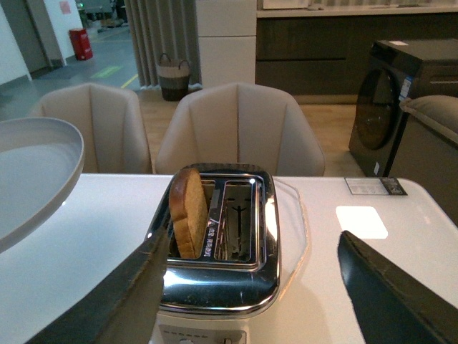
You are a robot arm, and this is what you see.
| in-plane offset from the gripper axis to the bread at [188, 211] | Left by 5.4 centimetres, down by 12.7 centimetres |
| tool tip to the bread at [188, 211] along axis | 18.2 centimetres |
